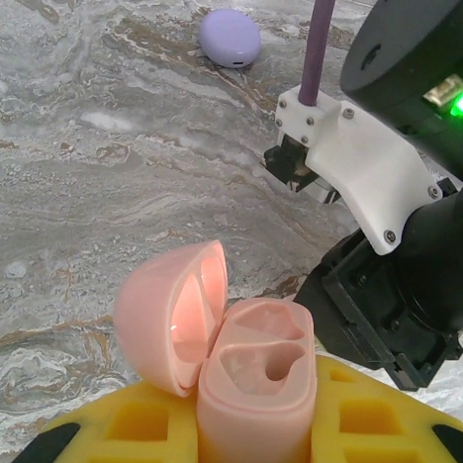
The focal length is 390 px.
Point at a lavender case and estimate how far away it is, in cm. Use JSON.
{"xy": [233, 38], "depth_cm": 29.8}
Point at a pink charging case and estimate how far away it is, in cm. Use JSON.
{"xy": [253, 391], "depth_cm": 6.5}
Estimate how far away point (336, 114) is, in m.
0.170
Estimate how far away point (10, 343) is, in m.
0.207
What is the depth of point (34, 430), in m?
0.197
